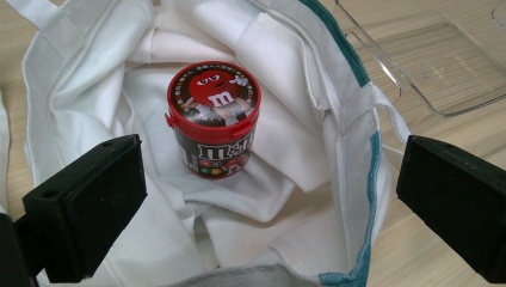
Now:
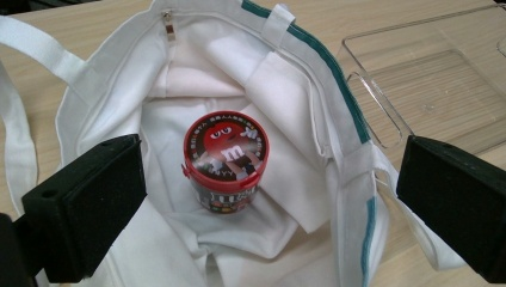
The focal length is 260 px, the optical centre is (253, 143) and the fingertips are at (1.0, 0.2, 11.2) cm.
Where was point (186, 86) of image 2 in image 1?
[173, 51]
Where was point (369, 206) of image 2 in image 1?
[373, 141]
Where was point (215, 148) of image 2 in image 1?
[202, 94]
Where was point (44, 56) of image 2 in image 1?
out of view
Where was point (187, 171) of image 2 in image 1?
[172, 120]
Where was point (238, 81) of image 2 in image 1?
[227, 45]
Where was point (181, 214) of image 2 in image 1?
[168, 178]
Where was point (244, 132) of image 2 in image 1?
[233, 79]
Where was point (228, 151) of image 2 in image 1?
[216, 97]
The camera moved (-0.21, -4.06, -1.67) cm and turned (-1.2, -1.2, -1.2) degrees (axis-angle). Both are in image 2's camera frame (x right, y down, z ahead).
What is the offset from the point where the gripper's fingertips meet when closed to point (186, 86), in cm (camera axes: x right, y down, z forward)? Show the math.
Match in image 1: (173, 51)
Lens distortion: small
Without the rotation = (173, 51) rotated by (1.2, 1.2, 1.2) degrees = (180, 44)
Parallax in y = 44 - 86 = -42 px
Pixels from centre = 44 - 143 = -99 px
Depth = (focal length * move down - pixels from centre * move ahead) / parallax = (260 * (-4.06) - (-99) * (-1.67)) / (-42) = (-1055.6 - 165.33) / (-42) = -1220.93 / (-42) = 29.1 cm
Right of the camera = (x - centre x) * depth / focal length = (186 - 253) * 29.1 / 260 = -7.5 cm
Down from the camera = (y - centre y) * depth / focal length = (86 - 143) * 29.1 / 260 = -6.4 cm
Offset = (right, down, depth) - fingertips = (-7.5, -6.4, 29.1) - (1.0, 0.2, 11.2) = (-8.5, -6.6, 17.9) cm
Between the fingers? no
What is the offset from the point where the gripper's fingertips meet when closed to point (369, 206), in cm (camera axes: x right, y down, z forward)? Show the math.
Match in image 1: (373, 141)
Lens distortion: small
Without the rotation = (373, 141) rotated by (1.2, 1.2, 1.2) degrees = (380, 138)
Parallax in y = 138 - 206 = -68 px
Pixels from centre = 138 - 143 = -5 px
Depth = (focal length * move down - pixels from centre * move ahead) / parallax = (260 * (-4.06) - (-5) * (-1.67)) / (-68) = (-1055.6 - 8.35) / (-68) = -1063.95 / (-68) = 15.6 cm
Right of the camera = (x - centre x) * depth / focal length = (369 - 253) * 15.6 / 260 = 7.0 cm
Down from the camera = (y - centre y) * depth / focal length = (206 - 143) * 15.6 / 260 = 3.8 cm
Offset = (right, down, depth) - fingertips = (7.0, 3.8, 15.6) - (1.0, 0.2, 11.2) = (6.0, 3.6, 4.4) cm
Between the fingers? no
